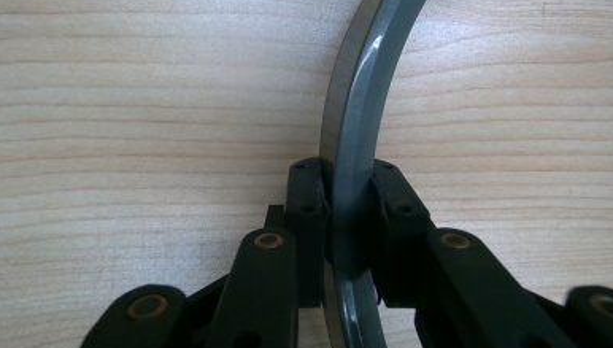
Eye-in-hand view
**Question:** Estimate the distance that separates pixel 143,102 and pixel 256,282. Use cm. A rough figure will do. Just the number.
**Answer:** 8

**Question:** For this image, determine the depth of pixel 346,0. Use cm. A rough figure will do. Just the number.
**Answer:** 12

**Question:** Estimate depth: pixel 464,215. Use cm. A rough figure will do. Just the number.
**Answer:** 14

